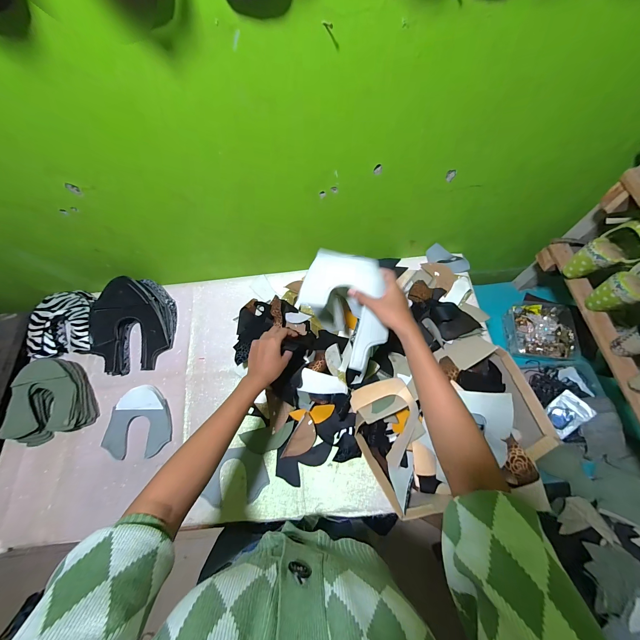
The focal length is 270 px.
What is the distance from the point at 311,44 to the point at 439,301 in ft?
1.83

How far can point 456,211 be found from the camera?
639 mm

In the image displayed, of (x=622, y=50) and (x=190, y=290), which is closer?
(x=622, y=50)

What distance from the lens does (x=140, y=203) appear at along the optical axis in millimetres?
572

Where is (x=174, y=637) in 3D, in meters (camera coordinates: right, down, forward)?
(-0.110, 0.240, 0.207)

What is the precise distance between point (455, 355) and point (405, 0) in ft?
1.82

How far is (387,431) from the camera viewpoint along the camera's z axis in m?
0.58

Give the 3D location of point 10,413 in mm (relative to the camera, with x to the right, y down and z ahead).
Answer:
(-733, 223, 650)

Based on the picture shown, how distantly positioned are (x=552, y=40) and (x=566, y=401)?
0.71 metres

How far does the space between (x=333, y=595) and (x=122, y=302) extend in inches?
30.35

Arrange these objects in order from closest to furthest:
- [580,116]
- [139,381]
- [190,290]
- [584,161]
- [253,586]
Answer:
1. [253,586]
2. [580,116]
3. [584,161]
4. [139,381]
5. [190,290]

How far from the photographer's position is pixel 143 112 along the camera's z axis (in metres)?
0.40

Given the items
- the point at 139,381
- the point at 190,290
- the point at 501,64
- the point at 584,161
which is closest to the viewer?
the point at 501,64

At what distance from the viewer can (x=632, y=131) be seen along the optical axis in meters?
0.50

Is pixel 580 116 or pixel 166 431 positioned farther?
pixel 166 431

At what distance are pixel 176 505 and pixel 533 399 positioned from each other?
61.1 cm

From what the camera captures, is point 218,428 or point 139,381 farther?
point 139,381

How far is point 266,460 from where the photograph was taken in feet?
2.04

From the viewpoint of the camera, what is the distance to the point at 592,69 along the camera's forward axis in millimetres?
405

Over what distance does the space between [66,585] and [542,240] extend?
1.08 m

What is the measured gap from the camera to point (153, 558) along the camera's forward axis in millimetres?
264

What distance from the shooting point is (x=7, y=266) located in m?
0.89

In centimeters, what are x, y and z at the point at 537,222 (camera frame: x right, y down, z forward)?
(56.0, -25.1, 70.6)
